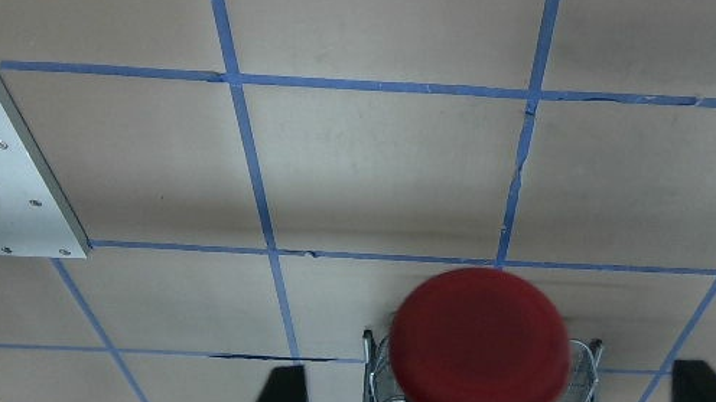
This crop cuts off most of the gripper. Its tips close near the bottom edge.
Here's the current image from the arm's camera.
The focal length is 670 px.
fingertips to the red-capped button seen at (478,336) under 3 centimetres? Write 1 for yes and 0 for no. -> 1
